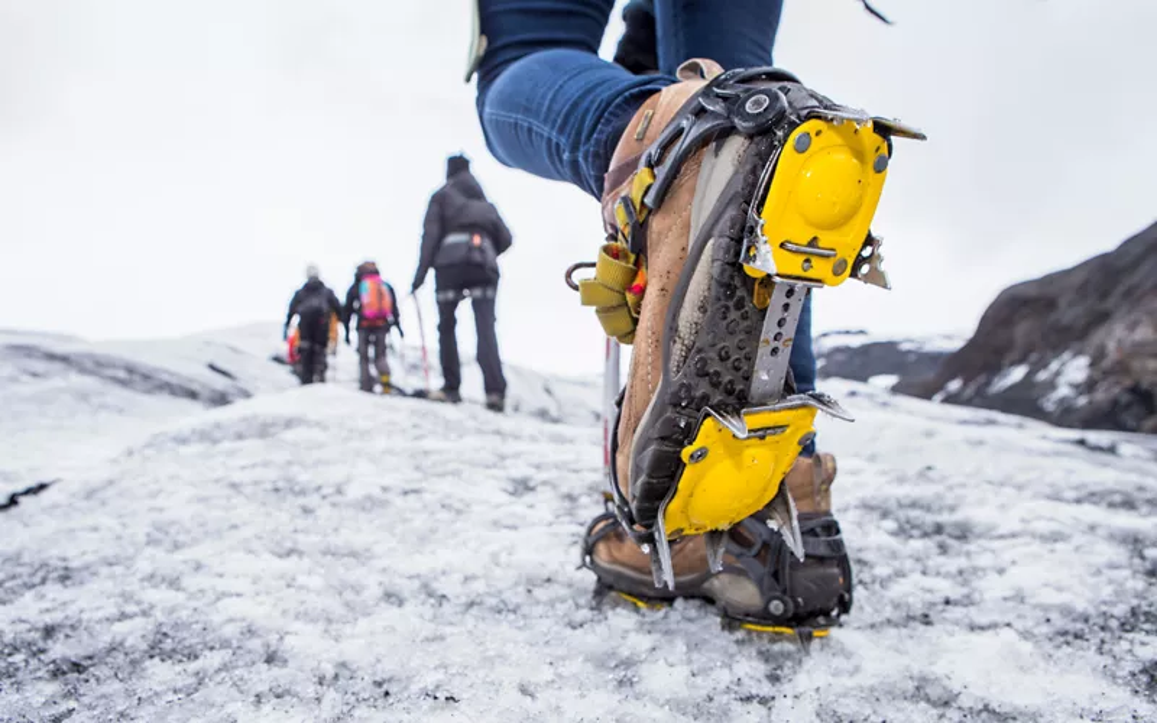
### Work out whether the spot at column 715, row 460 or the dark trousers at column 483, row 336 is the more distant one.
dark trousers at column 483, row 336

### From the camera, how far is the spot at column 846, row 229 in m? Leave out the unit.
1.12

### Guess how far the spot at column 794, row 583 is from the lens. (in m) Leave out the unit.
1.35

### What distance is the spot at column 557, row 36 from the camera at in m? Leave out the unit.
1.50

